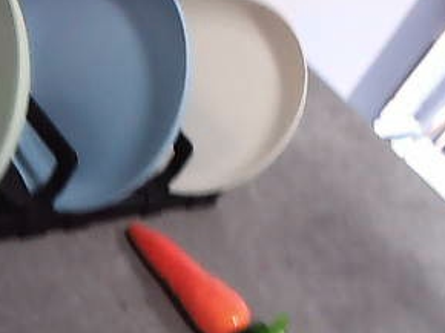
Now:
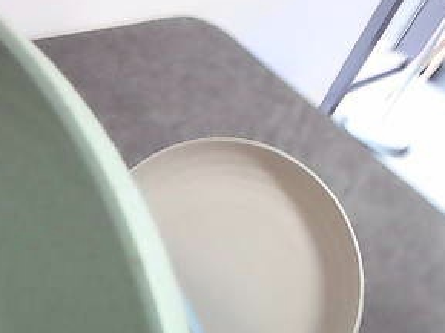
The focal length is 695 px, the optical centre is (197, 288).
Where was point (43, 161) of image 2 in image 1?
out of view
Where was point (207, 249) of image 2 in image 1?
[201, 75]
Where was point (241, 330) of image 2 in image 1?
[216, 132]
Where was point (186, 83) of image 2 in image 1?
hidden
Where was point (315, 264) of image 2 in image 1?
[275, 87]
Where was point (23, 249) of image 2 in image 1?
out of view
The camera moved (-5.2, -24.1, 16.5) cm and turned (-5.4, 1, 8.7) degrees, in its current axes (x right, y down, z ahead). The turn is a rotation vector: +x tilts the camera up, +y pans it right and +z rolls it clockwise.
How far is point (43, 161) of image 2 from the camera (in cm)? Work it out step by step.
Same point in image 1: out of view, so can't triangulate
Estimated depth ~ 16.0 cm
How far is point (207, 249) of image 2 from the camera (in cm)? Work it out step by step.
Same point in image 1: (201, 75)
Lens distortion: small
With the camera's turn undone = (201, 75) rotated by (5.4, -1, -8.7) degrees = (150, 4)
Shift in y = 4 - 249 = -245 px
Pixels from centre = 4 - 288 = -284 px
Depth = (focal length * move down - pixels from centre * move ahead) / shift = (695 * (-24.1) - (-284) * 16.5) / (-245) = (-16749.5 - (-4686)) / (-245) = -12063.5 / (-245) = 49.2 cm
